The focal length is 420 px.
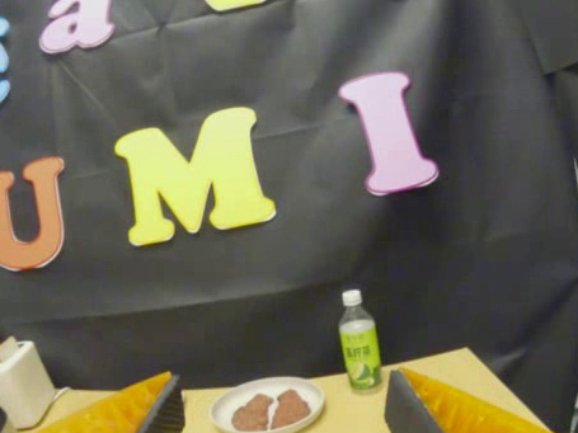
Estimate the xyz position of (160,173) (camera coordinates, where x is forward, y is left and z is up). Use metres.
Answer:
(0.969, 0.314, 0.121)

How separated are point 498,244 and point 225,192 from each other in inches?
25.96

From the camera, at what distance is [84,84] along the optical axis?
3.167ft

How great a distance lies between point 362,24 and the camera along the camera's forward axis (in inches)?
36.34

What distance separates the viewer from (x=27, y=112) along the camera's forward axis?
0.961 m

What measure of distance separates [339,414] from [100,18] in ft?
4.084

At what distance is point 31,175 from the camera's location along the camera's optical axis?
37.56 inches

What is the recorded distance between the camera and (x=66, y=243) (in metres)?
0.953

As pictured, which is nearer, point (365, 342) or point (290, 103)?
point (365, 342)

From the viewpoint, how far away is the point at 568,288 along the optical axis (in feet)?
2.758

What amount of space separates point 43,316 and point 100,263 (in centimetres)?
25.4

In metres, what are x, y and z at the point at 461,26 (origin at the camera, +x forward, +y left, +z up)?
(0.875, -0.445, 0.549)

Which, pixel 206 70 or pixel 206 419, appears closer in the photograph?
pixel 206 419

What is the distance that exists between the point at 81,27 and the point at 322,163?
82.3 cm

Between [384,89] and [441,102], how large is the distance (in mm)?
140

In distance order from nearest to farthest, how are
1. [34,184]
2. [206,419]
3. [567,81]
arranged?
[206,419] → [567,81] → [34,184]

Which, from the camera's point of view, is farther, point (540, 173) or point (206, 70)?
point (206, 70)

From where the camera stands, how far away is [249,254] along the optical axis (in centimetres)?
95.0

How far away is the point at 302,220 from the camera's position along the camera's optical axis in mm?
931

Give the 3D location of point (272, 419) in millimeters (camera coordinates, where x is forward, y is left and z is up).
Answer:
(613, 25, -387)

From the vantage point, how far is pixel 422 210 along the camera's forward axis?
89.2 centimetres

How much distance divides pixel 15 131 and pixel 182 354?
84.4 centimetres

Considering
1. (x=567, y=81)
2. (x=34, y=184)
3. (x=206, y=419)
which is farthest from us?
(x=34, y=184)
